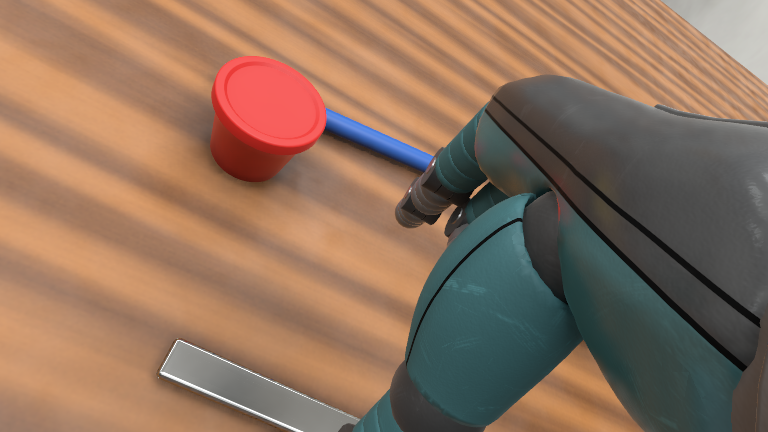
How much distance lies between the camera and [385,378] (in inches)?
12.22

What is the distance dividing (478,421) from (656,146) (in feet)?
0.203

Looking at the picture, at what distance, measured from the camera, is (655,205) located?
0.217ft

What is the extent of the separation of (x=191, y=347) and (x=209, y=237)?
6.8 cm

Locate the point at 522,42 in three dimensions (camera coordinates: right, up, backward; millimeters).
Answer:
(173, 217, -643)

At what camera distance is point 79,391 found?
0.230 m

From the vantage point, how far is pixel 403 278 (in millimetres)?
356

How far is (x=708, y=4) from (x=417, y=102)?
3225 mm

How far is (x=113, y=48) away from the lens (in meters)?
0.332

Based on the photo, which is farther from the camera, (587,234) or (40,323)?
(40,323)

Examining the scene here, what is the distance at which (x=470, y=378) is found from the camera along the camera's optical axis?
96 mm

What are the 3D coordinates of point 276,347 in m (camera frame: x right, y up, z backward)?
(-0.060, -0.073, -0.286)

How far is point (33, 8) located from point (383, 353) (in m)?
0.304

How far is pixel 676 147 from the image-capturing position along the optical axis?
0.069m

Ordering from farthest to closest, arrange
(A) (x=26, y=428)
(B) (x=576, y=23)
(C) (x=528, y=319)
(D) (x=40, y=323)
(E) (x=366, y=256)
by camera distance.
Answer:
(B) (x=576, y=23), (E) (x=366, y=256), (D) (x=40, y=323), (A) (x=26, y=428), (C) (x=528, y=319)

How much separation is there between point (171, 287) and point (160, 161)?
0.267ft

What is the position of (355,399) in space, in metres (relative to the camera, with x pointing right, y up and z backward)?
(-0.016, -0.105, -0.294)

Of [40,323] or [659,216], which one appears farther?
[40,323]

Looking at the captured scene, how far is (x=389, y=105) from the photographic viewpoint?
44.5 centimetres

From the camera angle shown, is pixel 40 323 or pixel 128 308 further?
pixel 128 308

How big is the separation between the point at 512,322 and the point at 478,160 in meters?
0.049

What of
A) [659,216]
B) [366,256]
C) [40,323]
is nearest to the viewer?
[659,216]

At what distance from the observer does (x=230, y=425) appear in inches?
10.01
